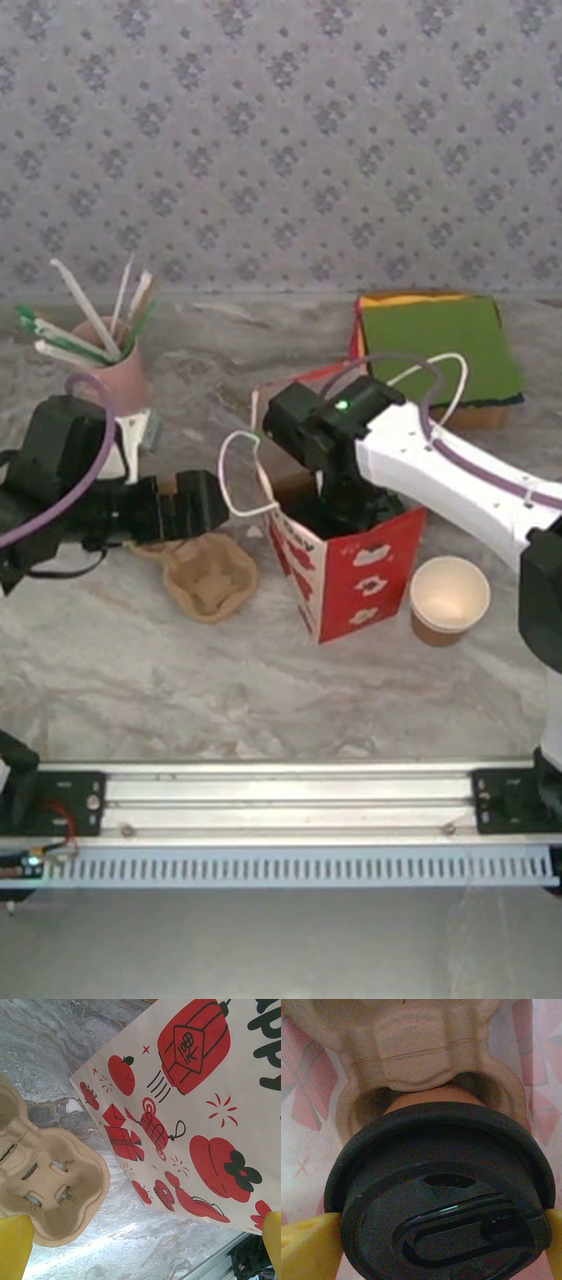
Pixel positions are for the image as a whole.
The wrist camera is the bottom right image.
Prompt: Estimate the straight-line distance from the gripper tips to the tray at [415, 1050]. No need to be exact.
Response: 0.07 metres

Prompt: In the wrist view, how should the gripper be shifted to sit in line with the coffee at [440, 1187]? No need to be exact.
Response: left by 0.00 metres; up by 0.03 metres

